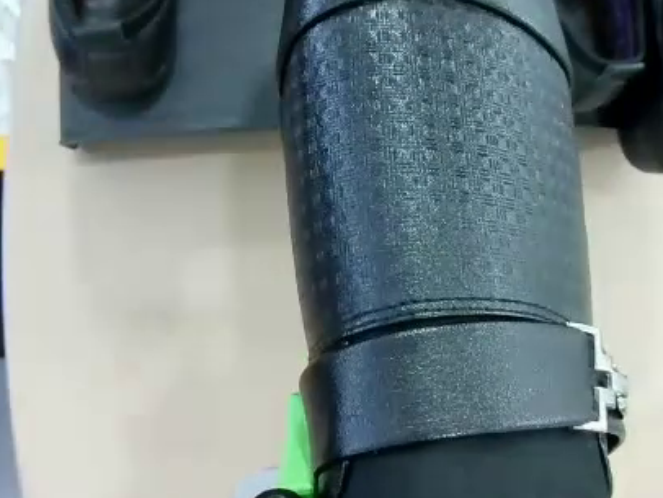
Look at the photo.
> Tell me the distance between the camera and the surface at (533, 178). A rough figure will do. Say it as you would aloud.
Twelve centimetres.
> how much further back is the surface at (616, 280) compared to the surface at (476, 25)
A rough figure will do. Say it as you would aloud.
Thirty-three centimetres.
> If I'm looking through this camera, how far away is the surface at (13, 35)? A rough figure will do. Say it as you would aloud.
Sixty-six centimetres.
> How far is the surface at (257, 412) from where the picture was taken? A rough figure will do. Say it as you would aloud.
Thirty-nine centimetres.
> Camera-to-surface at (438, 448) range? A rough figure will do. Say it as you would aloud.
Ten centimetres.
